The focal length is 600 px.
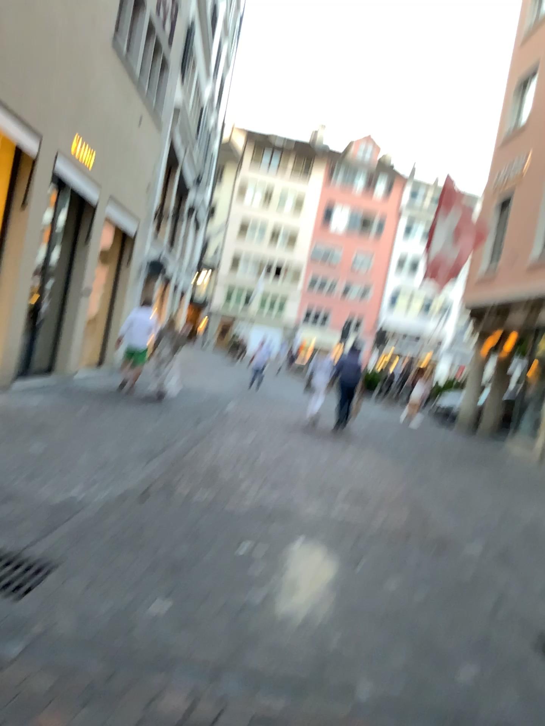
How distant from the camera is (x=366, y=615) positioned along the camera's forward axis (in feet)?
8.74

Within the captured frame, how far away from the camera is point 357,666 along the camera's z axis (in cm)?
231

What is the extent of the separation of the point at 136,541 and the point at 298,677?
4.12ft

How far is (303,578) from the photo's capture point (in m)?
2.95

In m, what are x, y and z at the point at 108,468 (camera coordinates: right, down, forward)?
(-1.15, 0.80, 4.25)

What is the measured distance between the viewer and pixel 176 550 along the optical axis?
312 centimetres

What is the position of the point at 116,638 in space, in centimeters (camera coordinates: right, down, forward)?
(-58, 106, 226)

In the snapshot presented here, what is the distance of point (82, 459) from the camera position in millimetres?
4328

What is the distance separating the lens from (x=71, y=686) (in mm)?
2344

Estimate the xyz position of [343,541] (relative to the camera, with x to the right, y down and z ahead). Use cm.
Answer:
(40, 104, 337)

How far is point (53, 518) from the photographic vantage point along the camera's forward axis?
346cm

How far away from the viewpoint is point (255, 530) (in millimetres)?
3439

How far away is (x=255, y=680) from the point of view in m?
2.29

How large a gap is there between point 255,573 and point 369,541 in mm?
766
